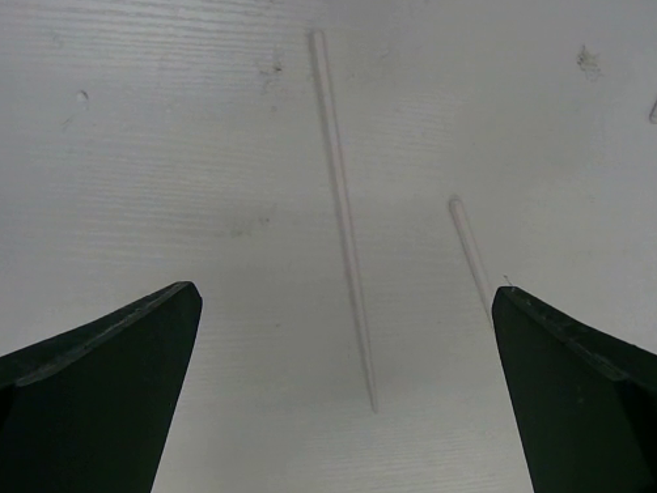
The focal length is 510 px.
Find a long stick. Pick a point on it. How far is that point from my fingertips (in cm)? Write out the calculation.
Where the fingertips would meet: at (346, 295), depth ≈ 14.9 cm
Long stick: at (316, 38), depth ≈ 26.7 cm
Ahead = object depth - fingertip depth = 26.7 - 14.9 = 11.8 cm
Right of the fingertips ≈ -2.0 cm
Down from the fingertips ≈ -12.1 cm
Distance = sqrt(ahead^2 + right^2 + down^2) = sqrt(11.8^2 + (-2.0)^2 + (-12.1)^2) = 17.0 cm
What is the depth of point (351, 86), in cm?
28.1
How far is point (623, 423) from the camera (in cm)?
7.7
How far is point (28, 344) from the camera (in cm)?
26.3
